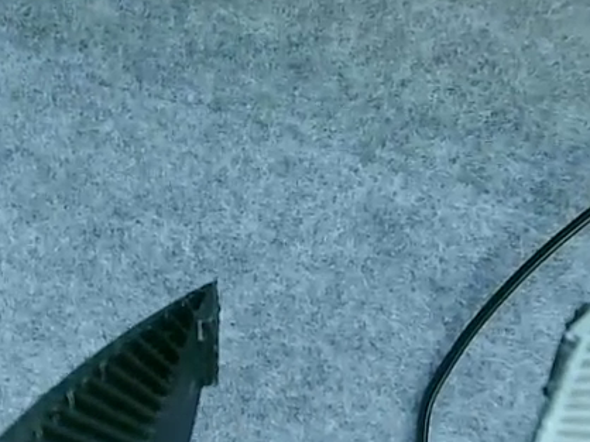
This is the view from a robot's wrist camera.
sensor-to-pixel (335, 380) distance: 8.8in
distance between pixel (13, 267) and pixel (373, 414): 5.7in
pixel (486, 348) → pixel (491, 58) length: 3.7in
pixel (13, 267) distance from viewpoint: 9.5in
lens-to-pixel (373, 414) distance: 8.7in
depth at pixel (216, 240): 9.0in
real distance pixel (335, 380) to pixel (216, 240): 2.5in
